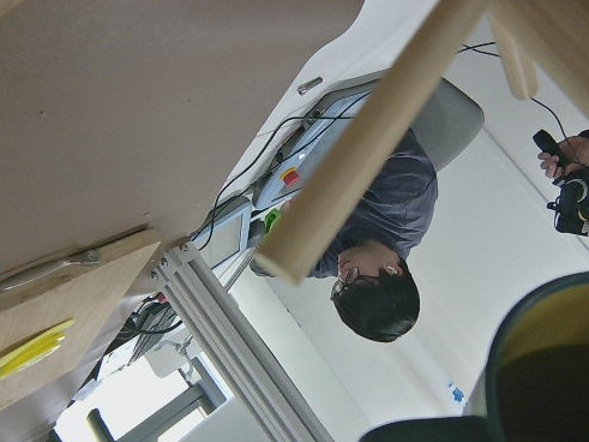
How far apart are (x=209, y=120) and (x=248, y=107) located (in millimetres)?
40

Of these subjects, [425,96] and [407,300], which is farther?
[407,300]

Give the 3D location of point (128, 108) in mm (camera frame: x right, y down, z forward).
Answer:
(-94, -64, 323)

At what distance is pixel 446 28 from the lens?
4.20 inches

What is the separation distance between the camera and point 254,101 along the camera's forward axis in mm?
426

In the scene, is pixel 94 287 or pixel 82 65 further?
pixel 94 287

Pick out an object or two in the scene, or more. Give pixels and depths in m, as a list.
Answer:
- peg (373, 117): 0.101 m

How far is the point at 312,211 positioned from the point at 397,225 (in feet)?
4.470

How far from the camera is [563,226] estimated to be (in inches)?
38.57

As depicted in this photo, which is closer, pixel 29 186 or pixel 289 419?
pixel 29 186

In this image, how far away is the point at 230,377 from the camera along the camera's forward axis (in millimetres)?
601

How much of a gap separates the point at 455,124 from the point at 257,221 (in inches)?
25.63

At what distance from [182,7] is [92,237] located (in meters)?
0.237

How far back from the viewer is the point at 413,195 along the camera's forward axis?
1.341 m

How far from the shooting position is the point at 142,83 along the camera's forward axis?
30.9 cm

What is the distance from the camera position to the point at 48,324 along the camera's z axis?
1.672 feet

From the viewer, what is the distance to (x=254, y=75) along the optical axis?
1.271 ft

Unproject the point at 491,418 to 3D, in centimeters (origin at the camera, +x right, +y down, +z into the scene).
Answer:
(4.1, 4.1, 11.6)
